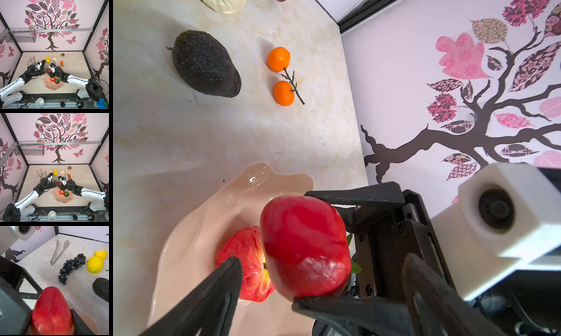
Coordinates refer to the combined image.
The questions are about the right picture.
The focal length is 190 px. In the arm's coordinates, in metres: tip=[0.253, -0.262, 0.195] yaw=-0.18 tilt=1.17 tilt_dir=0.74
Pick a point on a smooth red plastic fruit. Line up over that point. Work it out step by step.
Smooth red plastic fruit: at (304, 246)
Spot straight below the gripper: (319, 268)
Gap right in the image ≈ -0.005 m
Gap up in the image ≈ 0.009 m
Image right, in the arm's axes = (cos(yaw), sin(yaw)) = (cos(-0.18), sin(-0.18)) = (0.984, -0.179)
Image up, in the arm's axes = (-sin(yaw), cos(yaw)) = (0.179, 0.984)
Move = gap right · image right + gap up · image up = -0.005 · (0.984, -0.179) + 0.009 · (0.179, 0.984) = (-0.003, 0.010) m
Target = tip + move = (0.253, -0.262) + (-0.003, 0.010) = (0.250, -0.252) m
Distance to move = √((-0.003)² + 0.010²) = 0.010 m
Lined up to begin with (within 0.02 m)? 0.010 < 0.02, so yes
